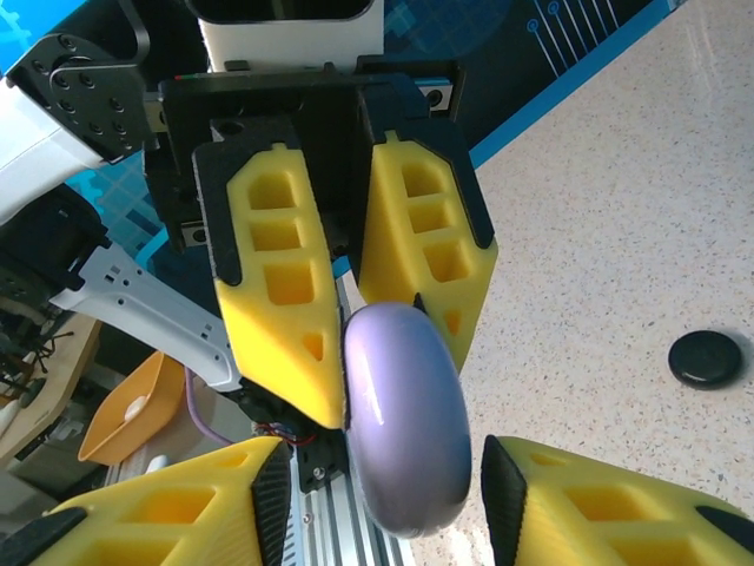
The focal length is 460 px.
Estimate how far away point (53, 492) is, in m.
2.661
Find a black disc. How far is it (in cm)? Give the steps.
Pixel: (705, 360)
Edges: (705, 330), (705, 388)
Size in the image = 388 - 330 = 58 px
Real size ≈ 4.6 cm
Depth = focal length * real size / size in the image = 460 * 4.6 / 58 = 36.5 cm
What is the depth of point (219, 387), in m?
0.508
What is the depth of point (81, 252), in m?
0.440
